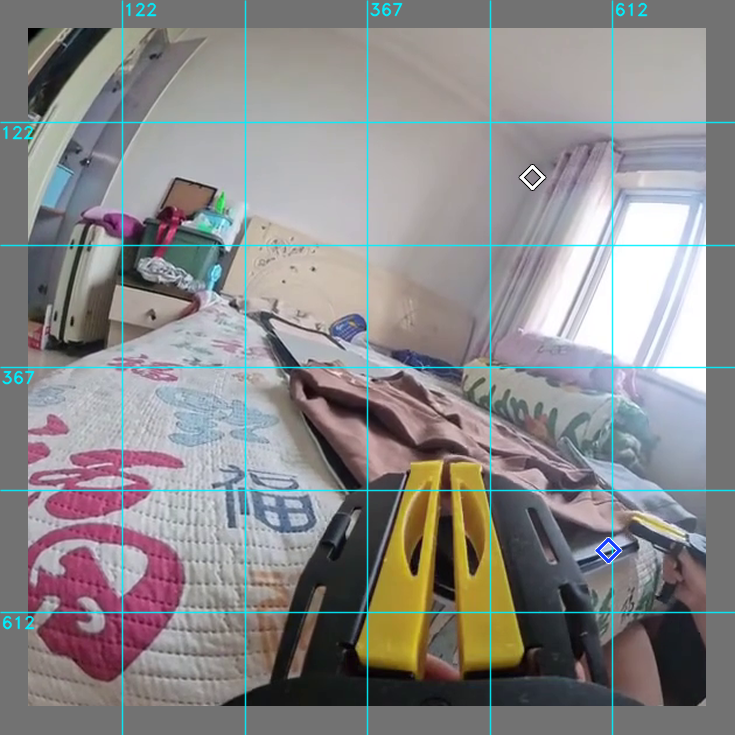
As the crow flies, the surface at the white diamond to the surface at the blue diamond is 4.28 m.
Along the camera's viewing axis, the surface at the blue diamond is 0.40 m out.
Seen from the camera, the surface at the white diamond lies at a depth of 3.40 m.
